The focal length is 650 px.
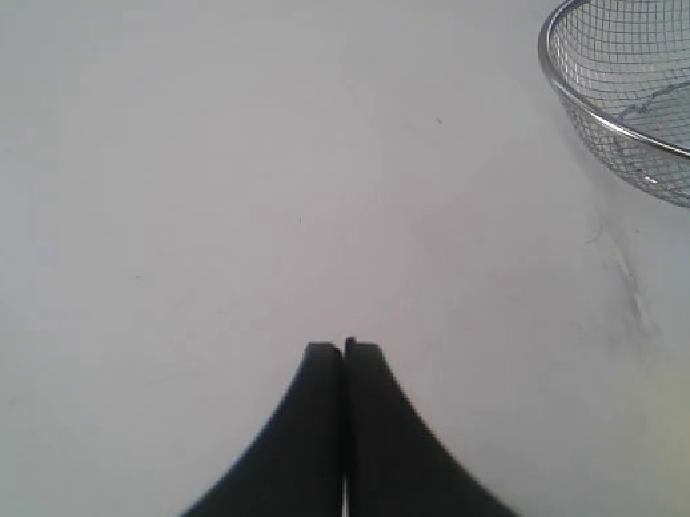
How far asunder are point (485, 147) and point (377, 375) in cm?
32.2

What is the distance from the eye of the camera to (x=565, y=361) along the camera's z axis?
286mm

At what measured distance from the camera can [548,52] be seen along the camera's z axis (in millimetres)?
352

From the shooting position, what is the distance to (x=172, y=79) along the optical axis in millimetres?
482

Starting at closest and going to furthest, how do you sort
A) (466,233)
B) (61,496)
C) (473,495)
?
(473,495)
(61,496)
(466,233)

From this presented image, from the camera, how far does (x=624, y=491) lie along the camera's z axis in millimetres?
244

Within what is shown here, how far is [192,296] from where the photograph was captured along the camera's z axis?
322 mm

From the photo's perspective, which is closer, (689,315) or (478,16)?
(689,315)

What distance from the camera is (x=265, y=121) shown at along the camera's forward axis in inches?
17.16

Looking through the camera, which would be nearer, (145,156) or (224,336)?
(224,336)

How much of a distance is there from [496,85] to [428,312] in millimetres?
218

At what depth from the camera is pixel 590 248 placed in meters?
0.335

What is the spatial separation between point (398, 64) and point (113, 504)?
0.355 meters

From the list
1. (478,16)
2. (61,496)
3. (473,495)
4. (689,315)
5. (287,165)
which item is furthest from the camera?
(478,16)

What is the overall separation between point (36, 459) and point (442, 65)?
0.364 m

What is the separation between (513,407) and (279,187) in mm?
185

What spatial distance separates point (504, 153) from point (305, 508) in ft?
1.159

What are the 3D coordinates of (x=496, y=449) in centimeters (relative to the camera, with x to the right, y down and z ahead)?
(5.8, 7.3, 25.8)

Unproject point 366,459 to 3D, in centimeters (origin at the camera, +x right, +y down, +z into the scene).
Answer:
(0.3, 2.4, 8.1)

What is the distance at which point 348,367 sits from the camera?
0.106 metres

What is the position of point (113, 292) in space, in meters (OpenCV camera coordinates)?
(-0.115, 0.017, 0.326)

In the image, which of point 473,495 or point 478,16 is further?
point 478,16

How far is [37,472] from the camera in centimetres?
25.8
